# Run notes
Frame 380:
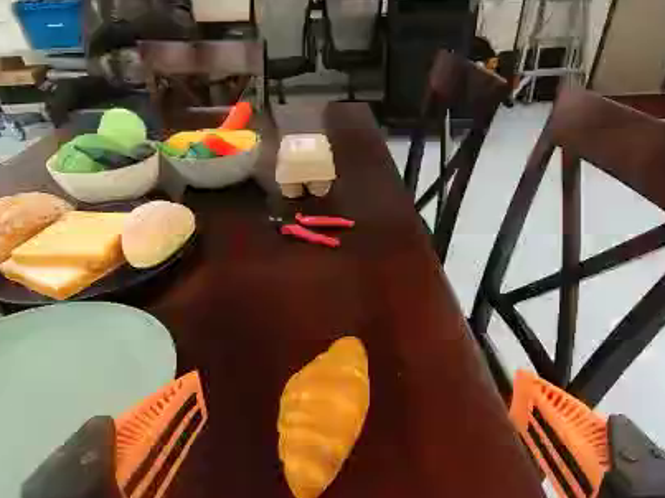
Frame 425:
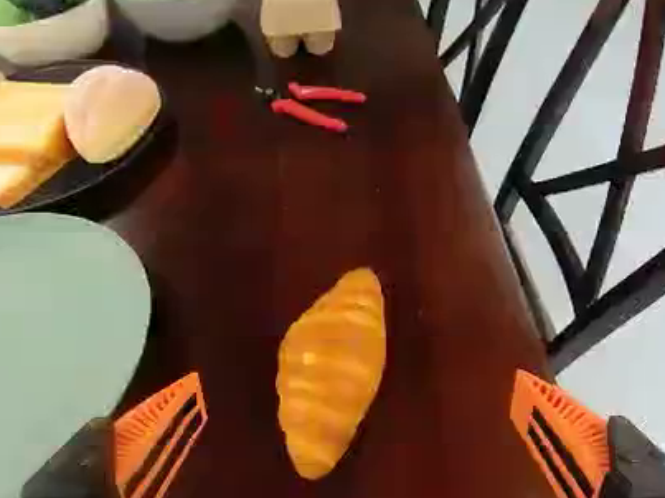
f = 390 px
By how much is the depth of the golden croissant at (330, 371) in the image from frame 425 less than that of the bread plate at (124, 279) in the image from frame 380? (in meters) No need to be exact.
0.22 m
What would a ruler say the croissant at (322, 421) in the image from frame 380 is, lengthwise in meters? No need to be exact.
0.11 m
